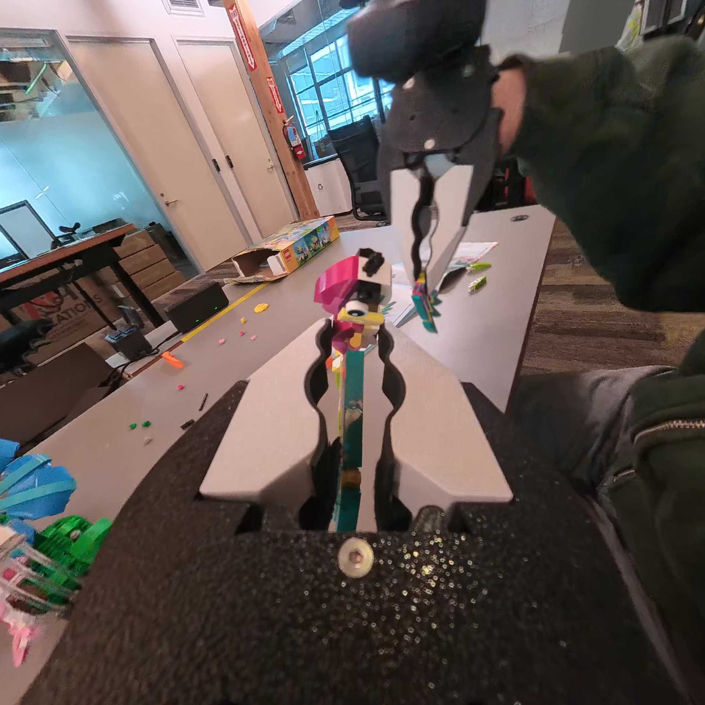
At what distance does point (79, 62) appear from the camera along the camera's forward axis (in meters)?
2.850

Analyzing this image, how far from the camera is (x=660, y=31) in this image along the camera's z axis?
1748 mm

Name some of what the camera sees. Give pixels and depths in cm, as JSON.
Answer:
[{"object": "grey table", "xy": [477, 335], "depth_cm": 35.2}, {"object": "blue lego flower", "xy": [30, 492], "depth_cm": 24.7}, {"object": "torn lego box", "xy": [286, 252], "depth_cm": 72.9}]

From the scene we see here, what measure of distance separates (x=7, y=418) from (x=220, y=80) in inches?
209.75

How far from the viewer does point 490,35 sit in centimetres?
483.7

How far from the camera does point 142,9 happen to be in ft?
10.538

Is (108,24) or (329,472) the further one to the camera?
(108,24)

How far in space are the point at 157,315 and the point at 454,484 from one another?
2.306 meters

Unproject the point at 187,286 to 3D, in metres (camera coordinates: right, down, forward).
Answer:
(-2.139, -0.857, 3.824)

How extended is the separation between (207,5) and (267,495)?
5.984m

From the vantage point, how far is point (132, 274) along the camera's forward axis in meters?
3.490

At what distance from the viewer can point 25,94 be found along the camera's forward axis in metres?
2.692

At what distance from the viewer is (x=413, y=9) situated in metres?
0.128

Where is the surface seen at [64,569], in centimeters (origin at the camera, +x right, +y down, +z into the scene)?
(-18.5, 14.0, 19.0)

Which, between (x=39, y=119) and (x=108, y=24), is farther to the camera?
(x=108, y=24)

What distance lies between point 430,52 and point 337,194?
484.6 centimetres

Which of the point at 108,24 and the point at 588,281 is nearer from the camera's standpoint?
the point at 588,281

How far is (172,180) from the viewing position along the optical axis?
369.2 centimetres
